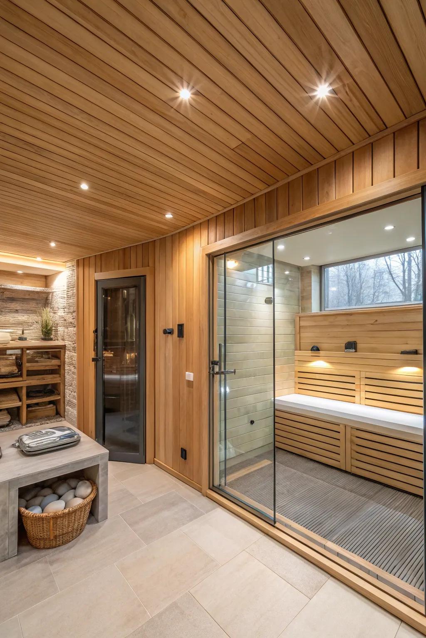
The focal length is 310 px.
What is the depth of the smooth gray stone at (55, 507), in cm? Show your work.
Endpoints: (43, 509), (65, 504)
True span ≈ 16.4 cm
Span in pixels = √((65 - 43)² + (509 - 504)²) = 23 px
Depth = focal length × true span / span in pixels = 310 × 16.4 / 23 = 221.0 cm
